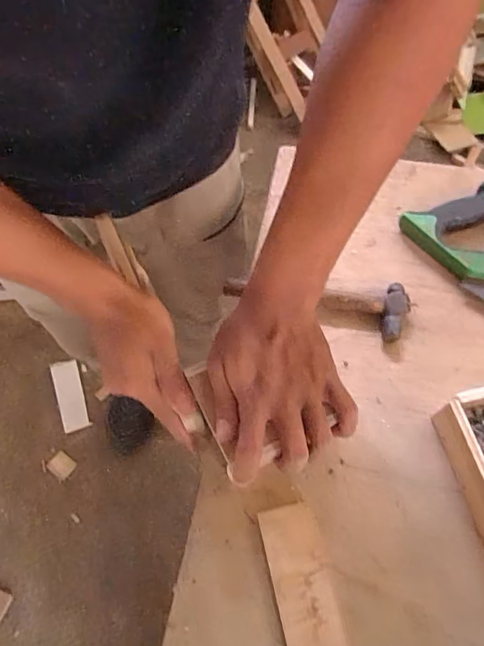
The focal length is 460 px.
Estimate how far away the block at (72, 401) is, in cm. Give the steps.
Opposite edges: (62, 361), (77, 431)
True span ≈ 19.6 cm
Apparent span = √((77 − 62)² + (431 − 361)²) = 72 px
Distance from the camera = focal length × true span ÷ apparent span = 460 × 19.6 ÷ 72 = 125.2 cm
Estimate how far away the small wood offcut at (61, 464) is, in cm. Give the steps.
Opposite edges: (51, 457), (71, 475)
True span ≈ 6.9 cm
Apparent span = √((71 − 51)² + (475 − 457)²) = 27 px
Distance from the camera = focal length × true span ÷ apparent span = 460 × 6.9 ÷ 27 = 117.6 cm
